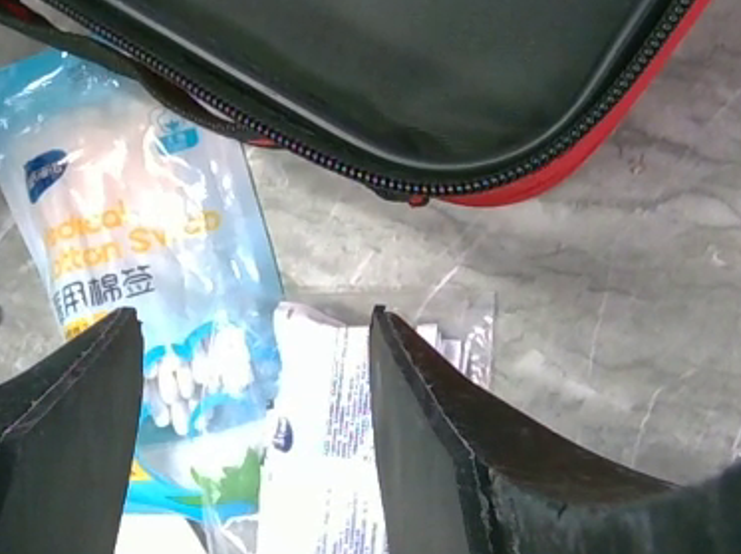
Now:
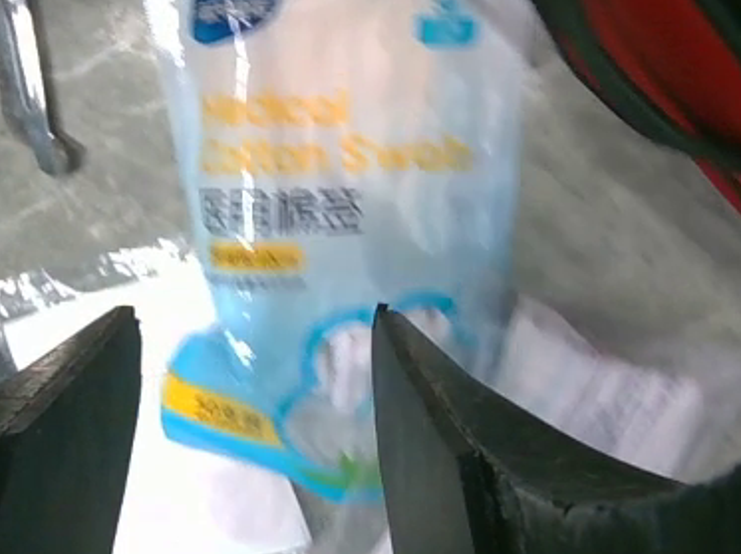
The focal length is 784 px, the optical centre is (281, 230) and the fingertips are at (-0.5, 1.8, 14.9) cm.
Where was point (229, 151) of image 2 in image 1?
[56, 263]
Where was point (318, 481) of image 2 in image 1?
[186, 504]
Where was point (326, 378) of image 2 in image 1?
[162, 408]
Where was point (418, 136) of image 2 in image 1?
[179, 215]
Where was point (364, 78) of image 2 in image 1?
[133, 189]
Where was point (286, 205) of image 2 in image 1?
[99, 288]
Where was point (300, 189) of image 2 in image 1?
[108, 274]
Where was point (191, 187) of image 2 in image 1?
[53, 302]
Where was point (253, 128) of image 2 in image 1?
[65, 242]
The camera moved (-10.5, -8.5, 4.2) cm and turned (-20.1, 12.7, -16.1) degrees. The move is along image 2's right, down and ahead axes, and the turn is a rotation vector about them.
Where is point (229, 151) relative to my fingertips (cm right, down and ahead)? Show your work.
Same point in image 1: (56, 263)
Lens distortion: small
With the camera's turn undone = (56, 263) rotated by (20.1, -12.7, 16.1) degrees = (-129, -133)
Disparity in x = -129 - 229 = -358 px
Pixels from centre = -129 - 281 = -410 px
Depth = (focal length * move right - pixels from centre * move ahead) / disparity = (784 * (-10.5) - (-410) * 4.2) / (-358) = (-8232 - (-1722)) / (-358) = -6510 / (-358) = 18.2 cm
Right of the camera = (x - centre x) * depth / focal length = (229 - 281) * 18.2 / 784 = -1.2 cm
Down from the camera = (y - centre y) * depth / focal length = (151 - 230) * 18.2 / 784 = -1.8 cm
From the fingertips = (right, down, depth) - fingertips = (-1.2, -1.8, 18.2) - (-0.5, 1.8, 14.9) = (-0.7, -3.6, 3.3) cm
Between the fingers? no
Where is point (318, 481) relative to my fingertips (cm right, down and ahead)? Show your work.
Same point in image 1: (186, 504)
Lens distortion: small
With the camera's turn undone = (186, 504) rotated by (20.1, -12.7, 16.1) degrees = (-24, 167)
Disparity in x = -24 - 318 = -342 px
Pixels from centre = -24 - 281 = -305 px
Depth = (focal length * move right - pixels from centre * move ahead) / disparity = (784 * (-10.5) - (-305) * 4.2) / (-342) = (-8232 - (-1281)) / (-342) = -6951 / (-342) = 20.3 cm
Right of the camera = (x - centre x) * depth / focal length = (318 - 281) * 20.3 / 784 = 1.0 cm
Down from the camera = (y - centre y) * depth / focal length = (481 - 230) * 20.3 / 784 = 6.5 cm
From the fingertips = (right, down, depth) - fingertips = (1.0, 6.5, 20.3) - (-0.5, 1.8, 14.9) = (1.5, 4.7, 5.4) cm
Between the fingers? no
